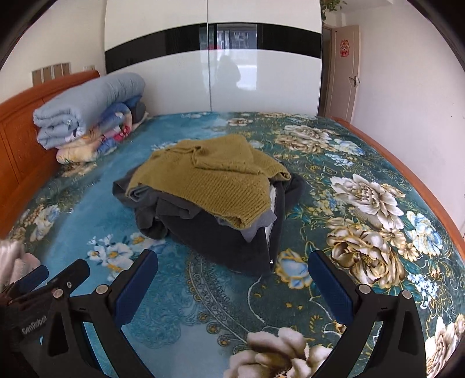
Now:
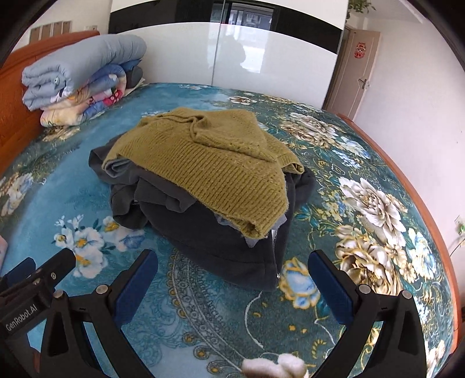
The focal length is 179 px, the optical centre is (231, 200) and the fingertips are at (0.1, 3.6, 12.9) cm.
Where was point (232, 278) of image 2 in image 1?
[235, 267]
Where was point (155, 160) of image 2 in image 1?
[168, 184]
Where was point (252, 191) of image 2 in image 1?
[239, 197]
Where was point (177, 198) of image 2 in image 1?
[187, 208]
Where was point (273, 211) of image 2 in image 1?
[255, 208]
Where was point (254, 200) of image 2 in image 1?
[241, 202]
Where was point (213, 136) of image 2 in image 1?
[208, 161]
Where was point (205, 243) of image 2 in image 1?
[211, 241]
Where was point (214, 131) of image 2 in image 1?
[209, 157]
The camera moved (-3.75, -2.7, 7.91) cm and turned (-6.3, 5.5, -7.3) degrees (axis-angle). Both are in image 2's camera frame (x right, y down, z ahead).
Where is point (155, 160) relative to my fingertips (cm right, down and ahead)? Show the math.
Match in image 1: (168, 184)
Lens distortion: small
With the camera's turn undone = (168, 184) rotated by (6.3, -5.5, 7.3) degrees = (151, 153)
Parallax in y = 153 - 160 = -7 px, too small to triangulate
Depth by eye ≈ 24.0 cm
Right of the camera ≈ -11.2 cm
Down from the camera ≈ -5.7 cm
From the fingertips = (right, down, depth) - fingertips = (-11.2, -5.7, 24.0) - (0.1, 3.6, 12.9) = (-11.3, -9.3, 11.1) cm
If I closed now, would that point be between the fingertips? no
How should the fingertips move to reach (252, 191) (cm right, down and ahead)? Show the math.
Match in image 1: (239, 197)
Lens distortion: small
With the camera's turn undone = (239, 197) rotated by (6.3, -5.5, 7.3) degrees = (223, 177)
Parallax in x = 223 - 252 = -29 px
Pixels from centre = 223 - 231 = -8 px
Depth = (focal length · move right - pixels from centre · move ahead) / parallax = (179 · (-3.75) - (-8) · 7.91) / (-29) = (-671.25 - (-63.28)) / (-29) = -607.97 / (-29) = 21.0 cm
Right of the camera = (x - centre x) · depth / focal length = (252 - 231) · 21.0 / 179 = 2.5 cm
Down from the camera = (y - centre y) · depth / focal length = (191 - 200) · 21.0 / 179 = -1.1 cm
From the fingertips = (right, down, depth) - fingertips = (2.5, -1.1, 21.0) - (0.1, 3.6, 12.9) = (2.4, -4.7, 8.1) cm
If I closed now, would that point be between the fingertips? no
